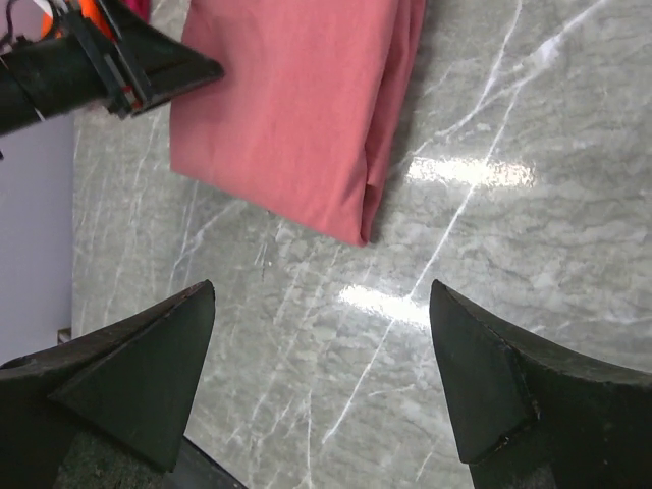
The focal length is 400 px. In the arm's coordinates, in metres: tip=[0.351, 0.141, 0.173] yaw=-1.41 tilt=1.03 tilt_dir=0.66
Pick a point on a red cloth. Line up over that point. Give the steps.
Red cloth: at (290, 134)
Spot straight below the gripper: (475, 265)
Error right in the image ≈ -0.140 m
Error up in the image ≈ 0.103 m
Image right, in the arm's axes = (cos(yaw), sin(yaw)) = (cos(-1.41), sin(-1.41)) = (0.160, -0.987)
Image up, in the arm's axes = (-sin(yaw), cos(yaw)) = (0.987, 0.160)
Move = error right · image right + error up · image up = -0.140 · (0.160, -0.987) + 0.103 · (0.987, 0.160) = (0.079, 0.155) m
Goal = tip + move = (0.351, 0.141) + (0.079, 0.155) = (0.430, 0.296) m
Distance to move = √(0.079² + 0.155²) = 0.174 m
Lined up to begin with (within 0.02 m)? 0.174 ≥ 0.02, so no
